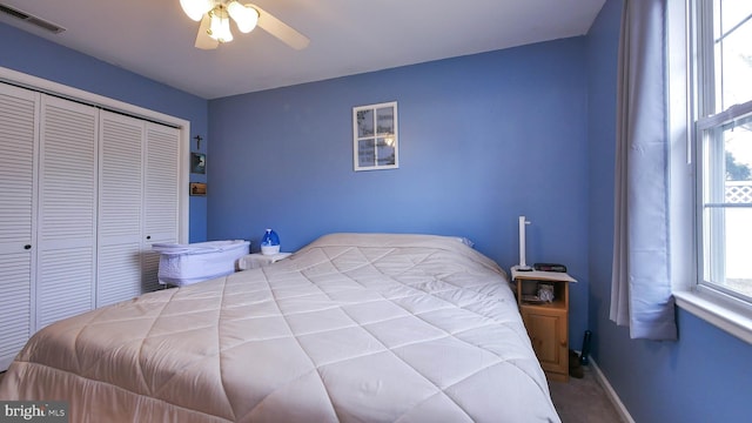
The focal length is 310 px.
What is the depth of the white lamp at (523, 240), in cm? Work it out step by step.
Edge pixels: (524, 215), (524, 270)
Actual size ≈ 39.5 cm
Size in pixels = 270 - 215 = 55 px
Depth = focal length × actual size / size in pixels = 310 × 39.5 / 55 = 222.6 cm
